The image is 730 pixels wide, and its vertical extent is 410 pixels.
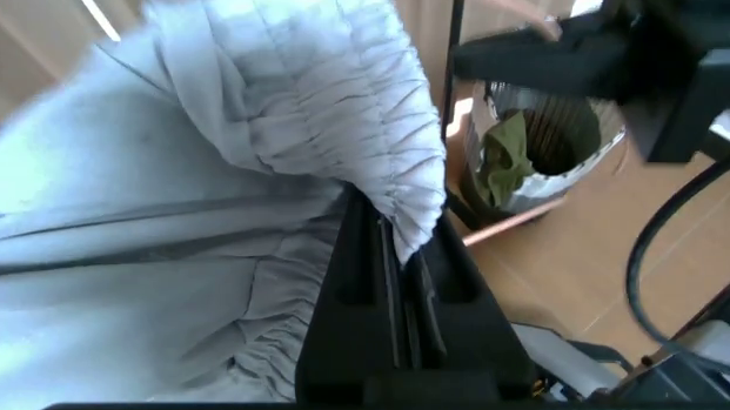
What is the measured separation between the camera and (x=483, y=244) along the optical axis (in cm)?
121.7

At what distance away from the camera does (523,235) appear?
4.047 feet

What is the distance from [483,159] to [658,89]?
0.729 m

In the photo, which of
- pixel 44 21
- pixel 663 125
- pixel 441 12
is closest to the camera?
pixel 663 125

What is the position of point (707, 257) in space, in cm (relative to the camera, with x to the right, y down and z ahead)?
(101.9, 15.8, 114.5)

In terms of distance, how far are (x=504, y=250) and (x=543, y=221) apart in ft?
0.556

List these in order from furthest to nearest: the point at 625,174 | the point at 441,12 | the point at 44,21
the point at 625,174
the point at 441,12
the point at 44,21

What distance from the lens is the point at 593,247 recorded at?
1.203 m

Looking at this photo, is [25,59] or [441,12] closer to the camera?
[25,59]

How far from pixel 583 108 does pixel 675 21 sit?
1060mm

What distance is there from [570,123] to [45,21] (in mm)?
1247

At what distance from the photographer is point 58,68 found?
2.019 feet

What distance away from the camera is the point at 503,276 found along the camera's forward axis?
46.28 inches

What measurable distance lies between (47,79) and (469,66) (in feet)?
2.394

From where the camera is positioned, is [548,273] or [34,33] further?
[548,273]

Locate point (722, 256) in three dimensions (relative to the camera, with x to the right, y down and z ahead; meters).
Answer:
(1.054, 0.153, 1.135)

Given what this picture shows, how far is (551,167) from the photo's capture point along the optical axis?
1.261 meters

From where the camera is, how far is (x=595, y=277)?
1.159 metres

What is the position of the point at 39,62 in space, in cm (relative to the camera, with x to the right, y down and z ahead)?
(-51.7, -22.6, 60.2)

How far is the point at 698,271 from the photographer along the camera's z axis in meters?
1.139

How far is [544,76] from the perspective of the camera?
0.201 metres

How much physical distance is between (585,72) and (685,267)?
1.298 metres

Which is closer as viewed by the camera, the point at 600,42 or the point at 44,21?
the point at 600,42
